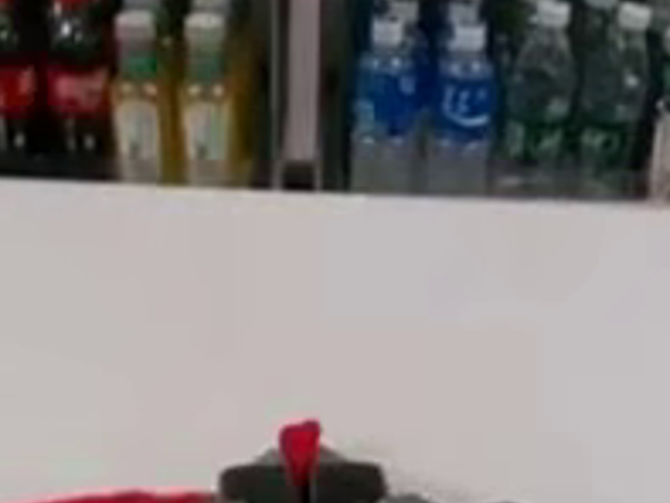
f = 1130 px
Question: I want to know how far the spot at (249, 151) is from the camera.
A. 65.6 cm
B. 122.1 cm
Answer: B

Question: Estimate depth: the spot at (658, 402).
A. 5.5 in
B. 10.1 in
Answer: B

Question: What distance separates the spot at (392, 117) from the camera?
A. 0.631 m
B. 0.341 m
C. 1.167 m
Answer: C

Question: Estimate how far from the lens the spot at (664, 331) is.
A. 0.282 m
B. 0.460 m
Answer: A

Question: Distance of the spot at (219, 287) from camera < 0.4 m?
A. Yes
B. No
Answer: A

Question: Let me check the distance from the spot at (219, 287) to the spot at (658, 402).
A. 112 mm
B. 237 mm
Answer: A

